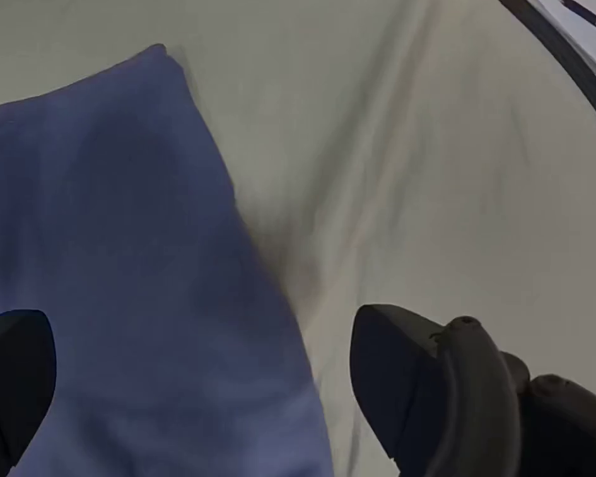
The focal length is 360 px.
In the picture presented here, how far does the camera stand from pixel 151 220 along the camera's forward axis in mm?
153

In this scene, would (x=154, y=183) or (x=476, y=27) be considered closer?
(x=154, y=183)

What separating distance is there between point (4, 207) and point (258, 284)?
0.16m

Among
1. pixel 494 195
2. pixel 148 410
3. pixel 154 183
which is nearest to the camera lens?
pixel 148 410

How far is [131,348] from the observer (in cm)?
13.8

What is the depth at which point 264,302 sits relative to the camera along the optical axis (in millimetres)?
151

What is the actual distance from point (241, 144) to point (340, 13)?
0.13 metres

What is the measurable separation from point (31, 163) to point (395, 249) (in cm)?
20.4

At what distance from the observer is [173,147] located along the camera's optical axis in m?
0.17

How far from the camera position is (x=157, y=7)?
20.2 centimetres

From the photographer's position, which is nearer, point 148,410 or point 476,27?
point 148,410

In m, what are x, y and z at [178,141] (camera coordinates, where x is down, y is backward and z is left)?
(-0.048, -0.167, 0.059)

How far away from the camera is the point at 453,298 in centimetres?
16.7

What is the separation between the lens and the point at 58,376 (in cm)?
12.8

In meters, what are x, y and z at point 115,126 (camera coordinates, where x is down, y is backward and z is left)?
(-0.059, -0.169, 0.098)

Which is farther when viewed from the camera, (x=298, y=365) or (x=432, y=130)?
(x=432, y=130)

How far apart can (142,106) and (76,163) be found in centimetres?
5.5

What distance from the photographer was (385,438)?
102 millimetres

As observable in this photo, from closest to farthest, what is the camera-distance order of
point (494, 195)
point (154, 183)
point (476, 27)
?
point (154, 183) < point (494, 195) < point (476, 27)

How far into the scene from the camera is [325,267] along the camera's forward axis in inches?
6.39

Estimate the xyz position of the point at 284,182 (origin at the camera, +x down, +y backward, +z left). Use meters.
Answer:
(-0.027, -0.172, 0.006)

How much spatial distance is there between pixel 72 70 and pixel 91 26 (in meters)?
0.04

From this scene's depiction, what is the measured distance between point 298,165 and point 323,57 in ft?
0.26
